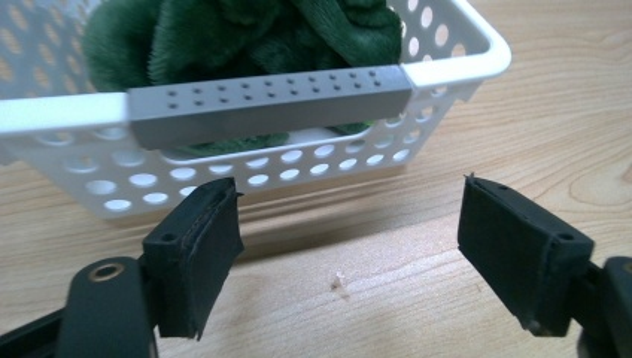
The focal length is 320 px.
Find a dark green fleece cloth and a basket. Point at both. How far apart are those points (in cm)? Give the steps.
Dark green fleece cloth: at (157, 41), depth: about 12.4 cm
Basket: at (130, 169), depth: about 11.1 cm
Difference in the image plane: about 5.0 cm
Depth difference = 12.4 - 11.1 = 1.3 cm
Straight-line distance = sqrt(difference in the image plane^2 + depth difference^2) = sqrt(5.0^2 + 1.3^2) = 5.2 cm
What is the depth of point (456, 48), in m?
0.138
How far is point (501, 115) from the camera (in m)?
0.211
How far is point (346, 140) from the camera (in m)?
0.135
